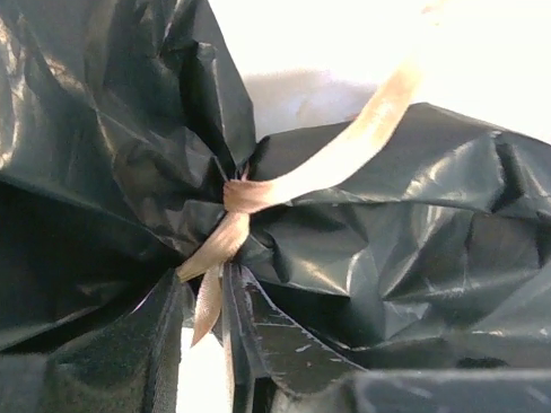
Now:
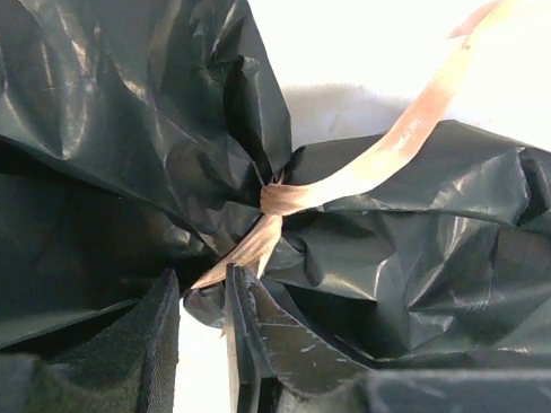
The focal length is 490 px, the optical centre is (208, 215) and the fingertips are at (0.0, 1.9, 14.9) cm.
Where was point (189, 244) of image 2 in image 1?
[147, 247]
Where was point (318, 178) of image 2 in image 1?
[284, 172]
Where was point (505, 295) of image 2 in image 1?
[480, 281]
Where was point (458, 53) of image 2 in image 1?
[428, 30]
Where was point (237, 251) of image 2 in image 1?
[202, 251]
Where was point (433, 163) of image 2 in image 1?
[404, 150]
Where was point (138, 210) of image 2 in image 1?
[87, 216]
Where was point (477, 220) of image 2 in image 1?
[451, 208]
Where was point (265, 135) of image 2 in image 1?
[226, 127]
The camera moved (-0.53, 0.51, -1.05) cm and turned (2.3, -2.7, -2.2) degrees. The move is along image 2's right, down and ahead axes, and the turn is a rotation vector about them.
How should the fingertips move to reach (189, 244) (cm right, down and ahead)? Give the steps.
In image 1: (147, 247)
Lens distortion: small
With the camera's turn undone = (147, 247) rotated by (-2.3, 2.7, 2.2) degrees = (169, 265)
Shift in y = 265 − 244 = 21 px
Pixels from centre = 265 − 215 = 50 px
Depth = (focal length × move down − pixels from centre × move ahead) ÷ shift = (490 × 0.51 − 50 × (-1.05)) ÷ 21 = (249.9 − (-52.5)) ÷ 21 = 302.4 ÷ 21 = 14.4 cm
Right of the camera = (x − centre x) × depth ÷ focal length = (189 − 208) × 14.4 ÷ 490 = -0.6 cm
Down from the camera = (y − centre y) × depth ÷ focal length = (244 − 215) × 14.4 ÷ 490 = 0.9 cm
Offset = (right, down, depth) − fingertips = (-0.6, 0.9, 14.4) − (0.0, 1.9, 14.9) = (-0.6, -1.0, -0.5) cm
Is that point where the fingertips would close? maybe
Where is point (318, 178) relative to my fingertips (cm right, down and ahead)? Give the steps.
In image 1: (284, 172)
Lens distortion: small
With the camera's turn undone = (284, 172) rotated by (-2.3, 2.7, 2.2) degrees = (309, 195)
Shift in y = 195 − 178 = 17 px
Pixels from centre = 195 − 215 = -20 px
Depth = (focal length × move down − pixels from centre × move ahead) ÷ shift = (490 × 0.51 − (-20) × (-1.05)) ÷ 17 = (249.9 − 21) ÷ 17 = 228.9 ÷ 17 = 13.5 cm
Right of the camera = (x − centre x) × depth ÷ focal length = (318 − 208) × 13.5 ÷ 490 = 3.0 cm
Down from the camera = (y − centre y) × depth ÷ focal length = (178 − 215) × 13.5 ÷ 490 = -1.0 cm
Offset = (right, down, depth) − fingertips = (3.0, -1.0, 13.5) − (0.0, 1.9, 14.9) = (3.0, -2.9, -1.4) cm
Is that point where the fingertips would close? no
